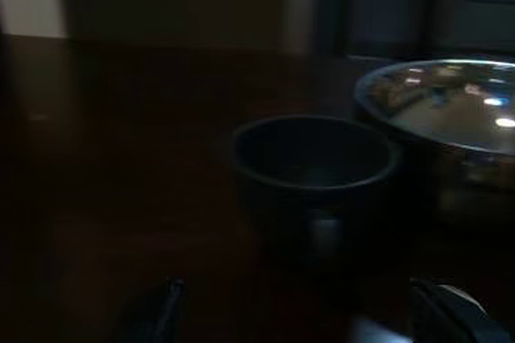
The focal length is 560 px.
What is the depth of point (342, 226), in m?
0.307
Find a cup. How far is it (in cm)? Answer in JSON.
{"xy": [313, 174], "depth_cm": 38.1}
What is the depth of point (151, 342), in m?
0.082
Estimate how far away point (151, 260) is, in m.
0.350
